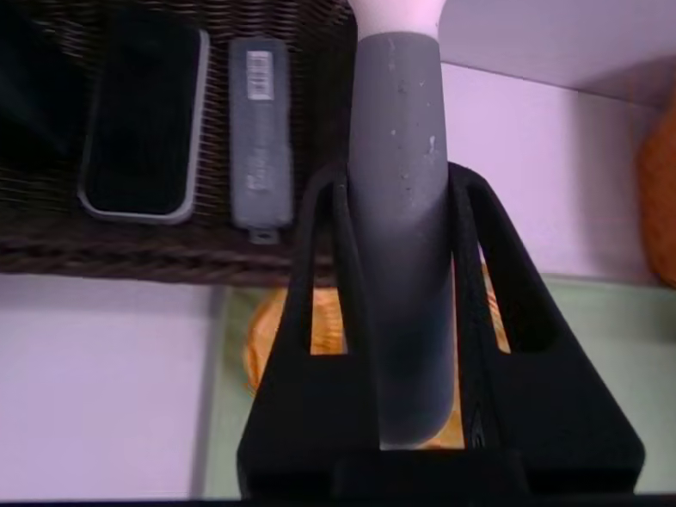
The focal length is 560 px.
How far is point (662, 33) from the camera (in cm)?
38.6
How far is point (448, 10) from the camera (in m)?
0.373
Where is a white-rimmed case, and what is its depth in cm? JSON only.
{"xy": [143, 120], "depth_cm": 33.2}
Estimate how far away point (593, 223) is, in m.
0.430
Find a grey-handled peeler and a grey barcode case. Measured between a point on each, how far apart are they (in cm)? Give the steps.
Grey-handled peeler: at (397, 85), depth ~ 11.7 cm
Grey barcode case: at (259, 127), depth ~ 35.3 cm
Offset across the image ~ 7.1 cm
Depth offset = 35.3 - 11.7 = 23.6 cm
Distance = sqrt(offset across the image**2 + depth offset**2) = sqrt(7.1**2 + 23.6**2) = 24.6 cm
